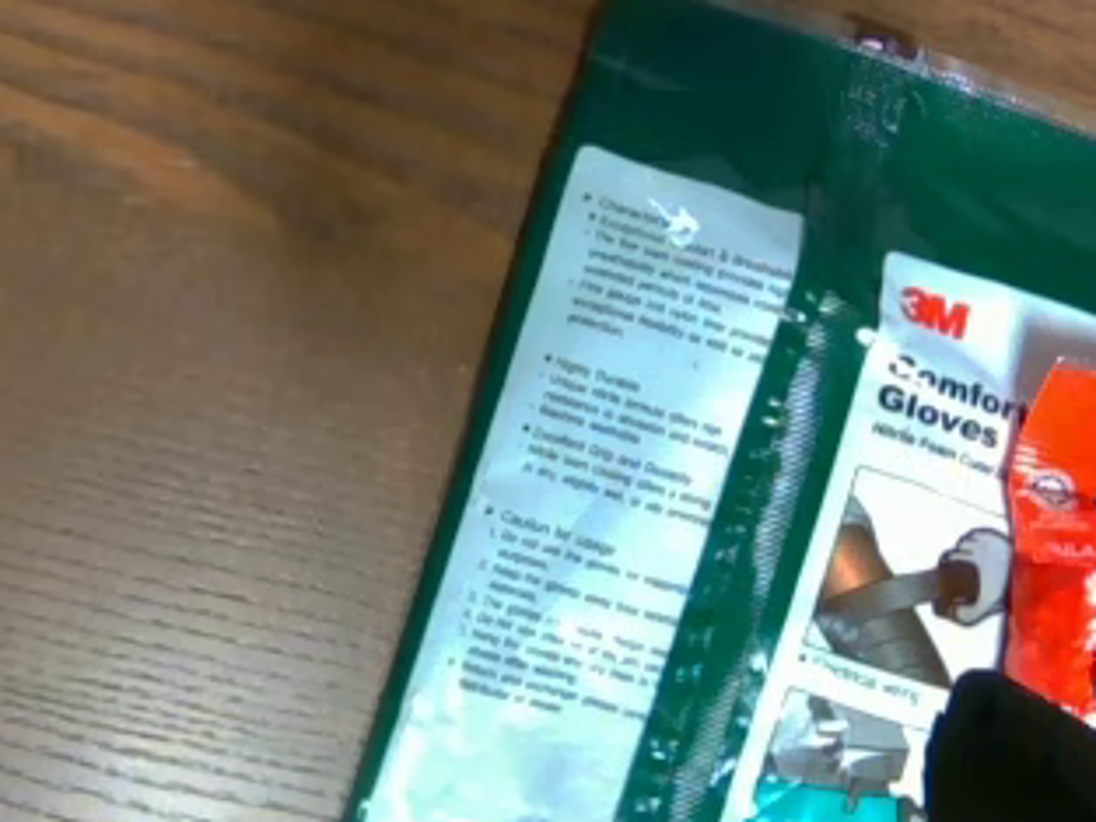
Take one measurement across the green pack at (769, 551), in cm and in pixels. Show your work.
Physical span ≈ 11.5 cm
Edge pixels: (463, 448), (994, 627)
Apparent span = √((994 − 463)² + (627 − 448)²) = 560 px
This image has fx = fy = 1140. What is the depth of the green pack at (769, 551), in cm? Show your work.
Distance from the camera = focal length × physical span ÷ apparent span = 1140 × 11.5 ÷ 560 = 23.4 cm
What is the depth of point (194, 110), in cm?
24.7
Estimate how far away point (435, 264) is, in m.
0.249
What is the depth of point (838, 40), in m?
0.254
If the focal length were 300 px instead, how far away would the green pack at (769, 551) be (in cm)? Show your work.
Distance from the camera = focal length × physical span ÷ apparent span = 300 × 11.5 ÷ 560 = 6.2 cm
